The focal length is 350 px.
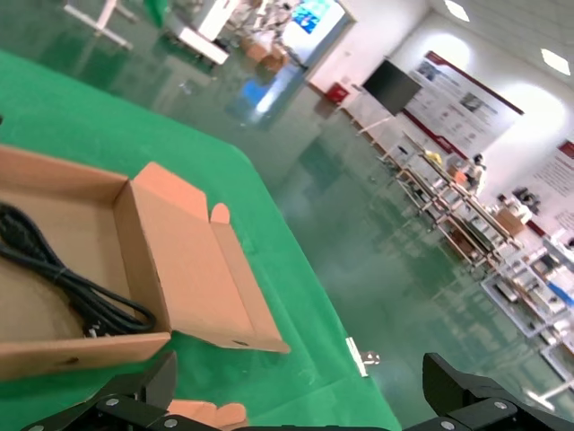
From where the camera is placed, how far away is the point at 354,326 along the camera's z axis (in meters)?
2.052

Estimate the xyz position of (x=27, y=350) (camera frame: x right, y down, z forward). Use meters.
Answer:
(-0.202, 0.103, 0.268)

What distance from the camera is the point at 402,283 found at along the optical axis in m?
2.889

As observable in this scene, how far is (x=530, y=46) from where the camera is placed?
5059 mm

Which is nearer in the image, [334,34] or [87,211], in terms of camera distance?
[87,211]

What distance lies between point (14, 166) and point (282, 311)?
1.359ft

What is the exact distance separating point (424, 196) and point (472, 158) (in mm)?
823

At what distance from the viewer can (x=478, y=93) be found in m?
5.436

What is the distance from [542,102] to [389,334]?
4.605 meters

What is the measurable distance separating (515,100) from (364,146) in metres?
2.291

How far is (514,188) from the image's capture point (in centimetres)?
470.8

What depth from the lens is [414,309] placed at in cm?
267.0

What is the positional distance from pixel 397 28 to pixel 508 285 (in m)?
4.947

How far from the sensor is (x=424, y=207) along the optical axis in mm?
5045

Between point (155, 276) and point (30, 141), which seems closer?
point (155, 276)

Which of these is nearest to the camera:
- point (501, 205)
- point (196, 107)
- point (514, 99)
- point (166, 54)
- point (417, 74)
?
point (196, 107)

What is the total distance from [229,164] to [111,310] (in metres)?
0.536

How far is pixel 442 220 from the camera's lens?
4.826 m

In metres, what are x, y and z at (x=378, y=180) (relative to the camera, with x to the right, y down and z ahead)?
(1.280, -0.518, 5.000)

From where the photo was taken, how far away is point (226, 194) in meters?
0.734

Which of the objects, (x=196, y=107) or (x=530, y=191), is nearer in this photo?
(x=196, y=107)

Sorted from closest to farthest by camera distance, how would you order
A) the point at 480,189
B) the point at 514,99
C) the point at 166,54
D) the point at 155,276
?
the point at 155,276, the point at 166,54, the point at 480,189, the point at 514,99

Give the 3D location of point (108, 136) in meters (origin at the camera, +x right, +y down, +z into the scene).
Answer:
(-0.321, -0.145, 0.622)
